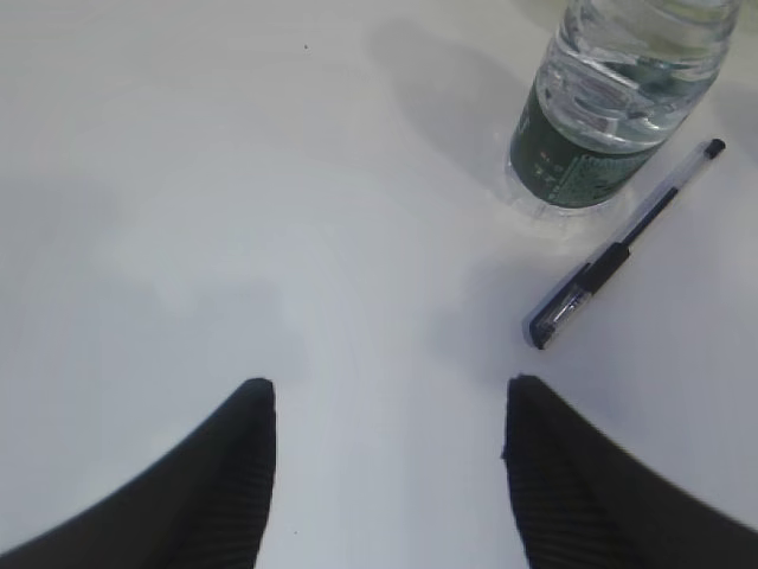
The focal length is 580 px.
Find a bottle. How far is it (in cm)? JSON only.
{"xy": [628, 68], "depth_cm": 19.3}
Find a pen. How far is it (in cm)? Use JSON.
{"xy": [593, 275], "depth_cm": 29.3}
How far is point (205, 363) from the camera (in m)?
0.291
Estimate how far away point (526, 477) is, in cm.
10.5
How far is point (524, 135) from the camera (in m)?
0.261
